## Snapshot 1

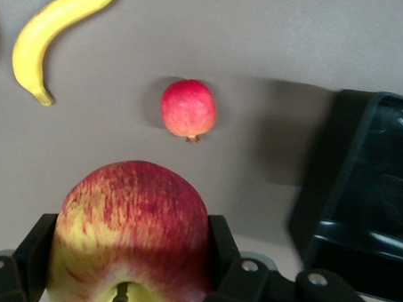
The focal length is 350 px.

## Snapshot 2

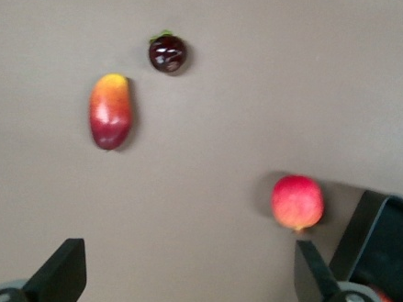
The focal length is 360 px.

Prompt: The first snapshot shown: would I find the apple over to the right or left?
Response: left

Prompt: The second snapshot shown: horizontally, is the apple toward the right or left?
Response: right

